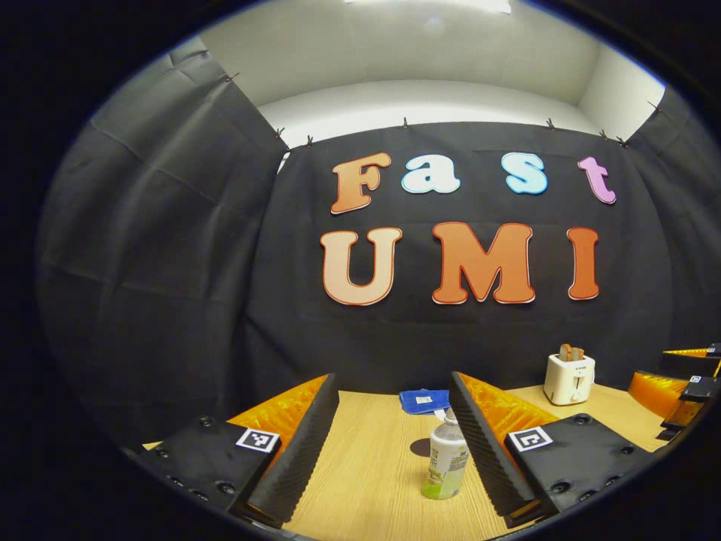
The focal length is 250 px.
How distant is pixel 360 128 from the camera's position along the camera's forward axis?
1.172 meters

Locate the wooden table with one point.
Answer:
(362, 481)

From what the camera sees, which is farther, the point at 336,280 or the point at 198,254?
the point at 336,280

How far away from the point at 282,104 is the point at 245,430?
2098 millimetres

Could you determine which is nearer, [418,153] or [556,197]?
[556,197]

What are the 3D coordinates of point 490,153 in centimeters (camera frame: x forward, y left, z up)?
(82.0, -54.7, 59.1)

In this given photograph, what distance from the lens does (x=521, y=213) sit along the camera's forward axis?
71.6 cm

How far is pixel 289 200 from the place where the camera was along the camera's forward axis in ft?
3.411

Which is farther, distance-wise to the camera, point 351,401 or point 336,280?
point 336,280

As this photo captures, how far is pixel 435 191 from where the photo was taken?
84.8 cm

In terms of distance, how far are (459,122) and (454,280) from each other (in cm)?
93.5

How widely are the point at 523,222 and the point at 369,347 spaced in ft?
2.468

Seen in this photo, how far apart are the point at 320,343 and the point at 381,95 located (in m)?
1.726

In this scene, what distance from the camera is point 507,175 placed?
0.769 metres

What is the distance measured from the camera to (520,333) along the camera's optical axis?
2.138ft

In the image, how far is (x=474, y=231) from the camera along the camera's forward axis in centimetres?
75.3

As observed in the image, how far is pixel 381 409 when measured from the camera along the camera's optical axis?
2.020 ft

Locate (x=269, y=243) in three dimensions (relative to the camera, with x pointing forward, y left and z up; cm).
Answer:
(96.7, 38.7, 13.2)

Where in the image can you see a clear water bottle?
(445, 460)
